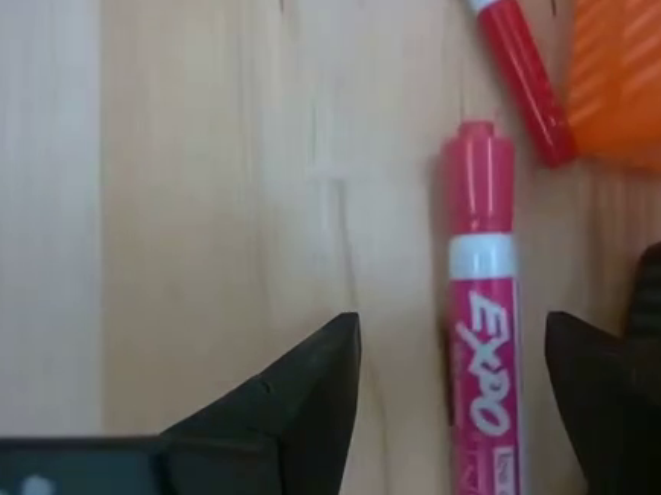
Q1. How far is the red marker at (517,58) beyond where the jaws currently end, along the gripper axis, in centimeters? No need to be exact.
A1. 4 cm.

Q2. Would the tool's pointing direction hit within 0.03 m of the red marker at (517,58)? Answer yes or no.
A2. No.

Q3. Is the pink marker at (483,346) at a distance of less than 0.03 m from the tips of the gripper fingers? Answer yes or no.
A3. Yes.

